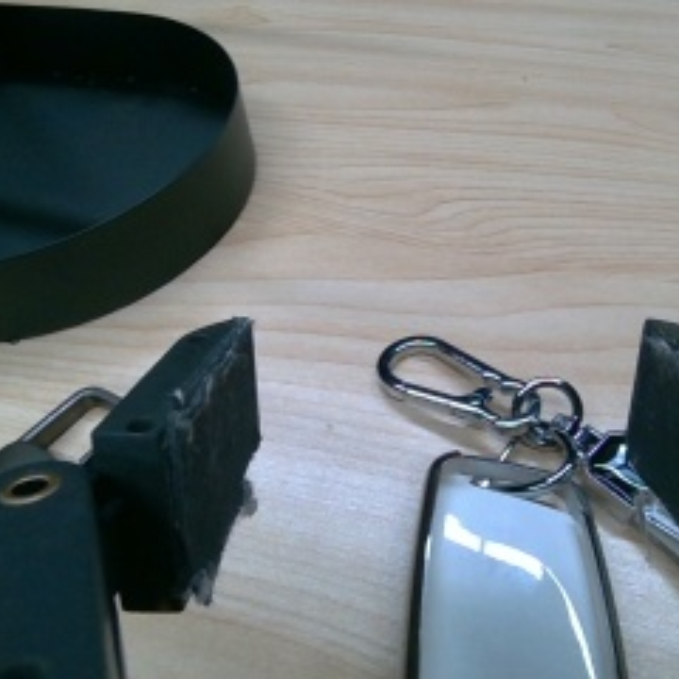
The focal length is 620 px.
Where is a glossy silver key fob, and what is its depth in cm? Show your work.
Position in the image: (513, 618)
Opposite edges: (417, 565), (604, 565)
Size in the image = 604 - 417 = 187 px
Physical size ≈ 3.7 cm
Distance = focal length × physical size / size in the image = 620 × 3.7 / 187 = 12.3 cm
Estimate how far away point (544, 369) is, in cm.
16.7
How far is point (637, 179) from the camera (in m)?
0.221
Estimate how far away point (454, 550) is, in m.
0.121
